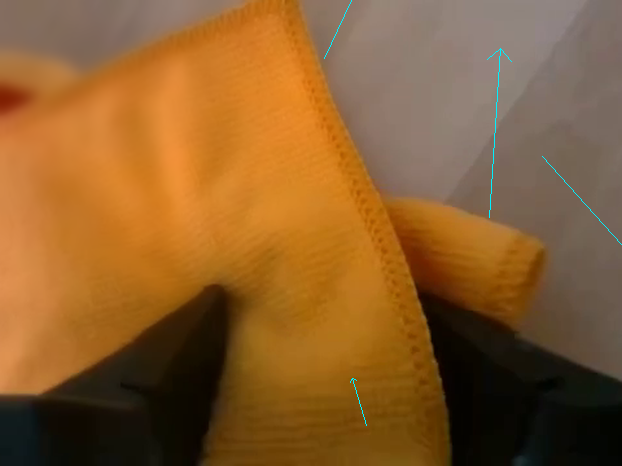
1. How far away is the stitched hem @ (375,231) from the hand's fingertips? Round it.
1 inch
